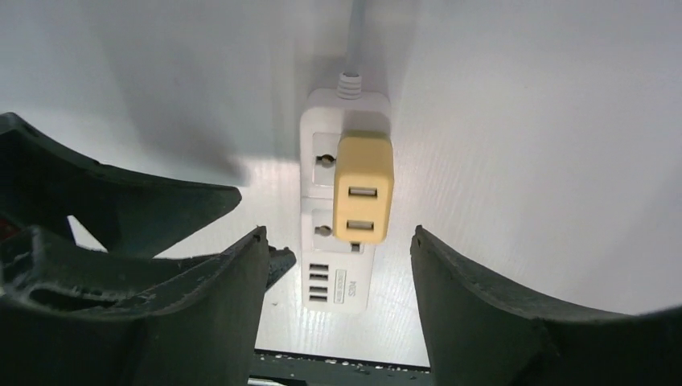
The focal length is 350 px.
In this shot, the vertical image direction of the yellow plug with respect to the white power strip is up.
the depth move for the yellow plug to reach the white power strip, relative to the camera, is farther
